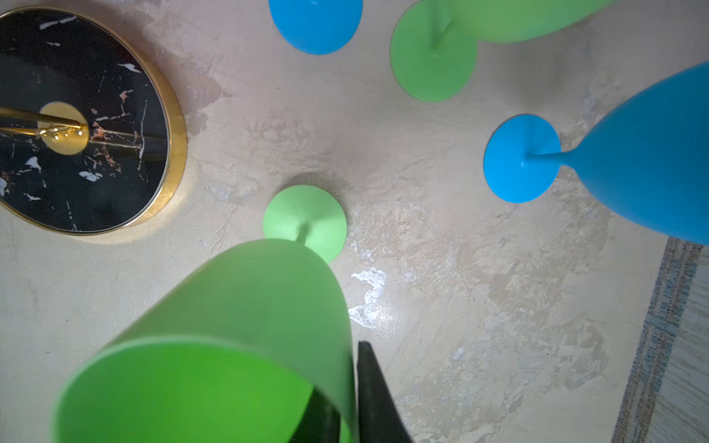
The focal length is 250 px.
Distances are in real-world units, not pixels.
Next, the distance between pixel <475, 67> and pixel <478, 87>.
0.016 m
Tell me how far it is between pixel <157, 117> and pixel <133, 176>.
0.048 m
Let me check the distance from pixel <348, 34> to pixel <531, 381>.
0.381 m
